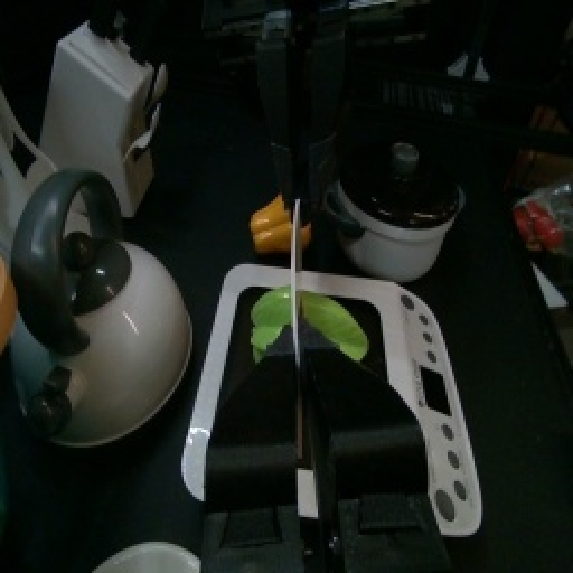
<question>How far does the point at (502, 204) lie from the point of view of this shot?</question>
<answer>Roughly 47.5 centimetres.</answer>
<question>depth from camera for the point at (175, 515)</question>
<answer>It's 23.2 centimetres away.</answer>
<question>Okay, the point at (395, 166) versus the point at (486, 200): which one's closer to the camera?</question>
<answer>The point at (395, 166) is the nearer one.</answer>
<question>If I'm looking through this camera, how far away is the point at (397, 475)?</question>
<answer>Approximately 7.2 centimetres.</answer>
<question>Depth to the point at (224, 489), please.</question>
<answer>Somewhere near 7.0 centimetres.</answer>
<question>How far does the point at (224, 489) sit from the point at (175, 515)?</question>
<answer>I'd say 19.2 centimetres.</answer>
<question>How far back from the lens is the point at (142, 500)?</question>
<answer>Approximately 23.6 centimetres.</answer>
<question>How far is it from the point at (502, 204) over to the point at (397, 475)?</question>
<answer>~50.0 centimetres</answer>
